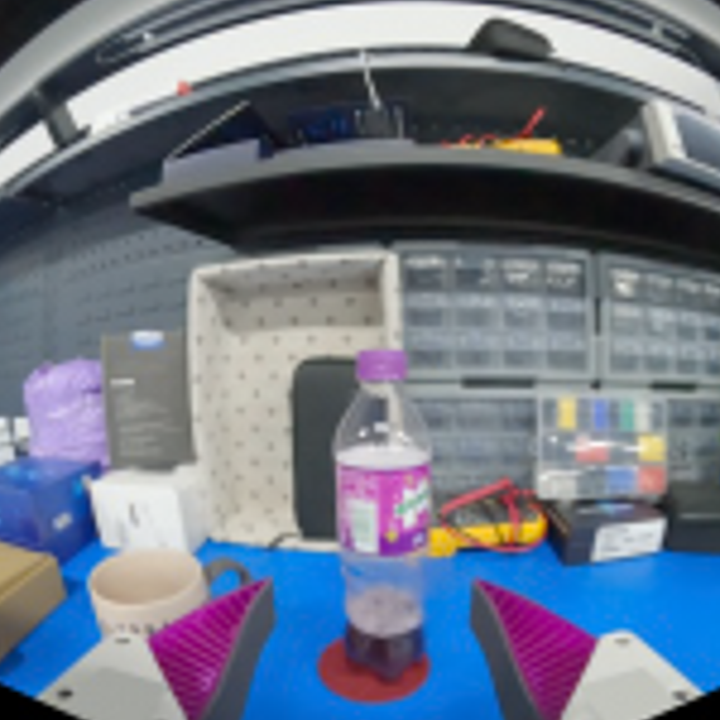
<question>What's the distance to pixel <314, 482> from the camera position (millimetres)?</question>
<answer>469 millimetres.</answer>
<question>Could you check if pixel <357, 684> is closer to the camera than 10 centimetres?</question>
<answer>Nope.</answer>
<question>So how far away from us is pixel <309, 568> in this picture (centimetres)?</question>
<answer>42.6 centimetres.</answer>
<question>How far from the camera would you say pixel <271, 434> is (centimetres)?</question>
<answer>55.0 centimetres.</answer>
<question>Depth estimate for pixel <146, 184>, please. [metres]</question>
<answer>0.775 metres.</answer>
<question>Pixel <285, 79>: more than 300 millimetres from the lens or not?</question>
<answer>Yep.</answer>
